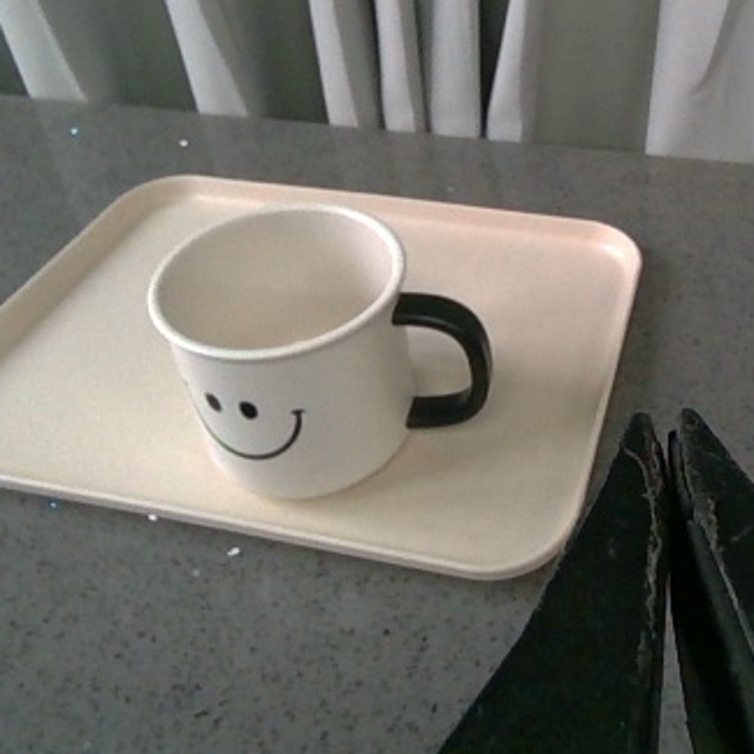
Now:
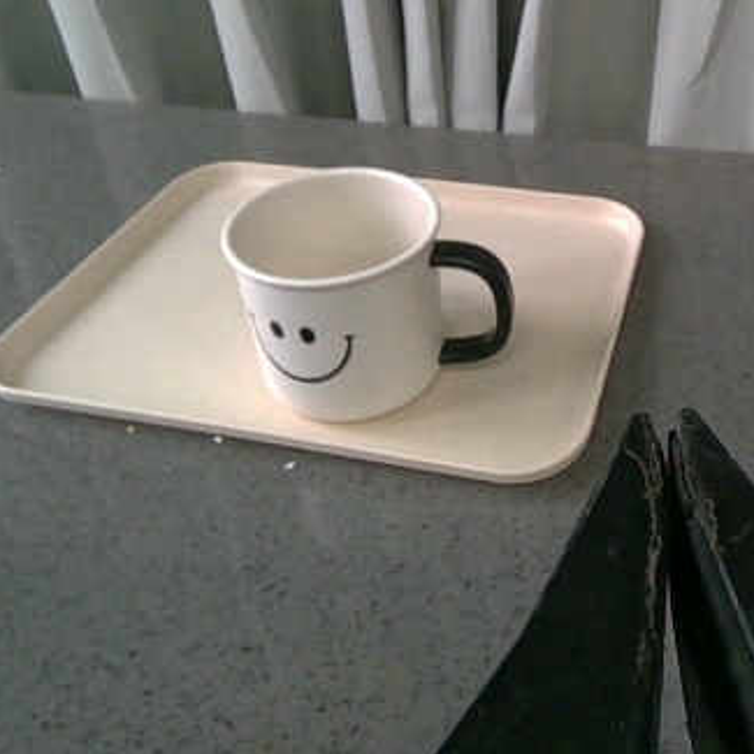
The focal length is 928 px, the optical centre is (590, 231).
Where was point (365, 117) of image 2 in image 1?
[336, 120]
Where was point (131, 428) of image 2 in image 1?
[53, 504]
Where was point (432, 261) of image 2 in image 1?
[396, 318]
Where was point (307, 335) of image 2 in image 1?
[248, 410]
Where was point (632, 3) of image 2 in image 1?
out of view
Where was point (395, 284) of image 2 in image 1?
[350, 350]
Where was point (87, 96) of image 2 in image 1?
[32, 94]
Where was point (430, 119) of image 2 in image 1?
[407, 123]
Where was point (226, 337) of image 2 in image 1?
[167, 391]
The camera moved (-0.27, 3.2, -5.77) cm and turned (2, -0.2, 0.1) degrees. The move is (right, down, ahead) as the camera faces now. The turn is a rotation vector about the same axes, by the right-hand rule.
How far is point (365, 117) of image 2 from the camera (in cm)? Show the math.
In image 1: (336, 120)
Lens distortion: small
Corrected for the turn = (336, 120) rotated by (-2, 0.2, -0.1) degrees = (340, 153)
Disparity in y = 153 - 117 = 36 px
Pixels from centre = 153 - 231 = -78 px
Depth = (focal length * move down - pixels from centre * move ahead) / disparity = (928 * 3.2 - (-78) * (-5.77)) / 36 = (2969.6 - 450.06) / 36 = 2519.54 / 36 = 70.0 cm
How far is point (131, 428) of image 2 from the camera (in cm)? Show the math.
In image 1: (53, 504)
Lens distortion: small
Corrected for the turn = (53, 504) rotated by (-2, 0.2, -0.1) degrees = (52, 540)
Disparity in y = 540 - 428 = 112 px
Pixels from centre = 540 - 231 = 309 px
Depth = (focal length * move down - pixels from centre * move ahead) / disparity = (928 * 3.2 - 309 * (-5.77)) / 112 = (2969.6 - (-1782.93)) / 112 = 4752.53 / 112 = 42.4 cm
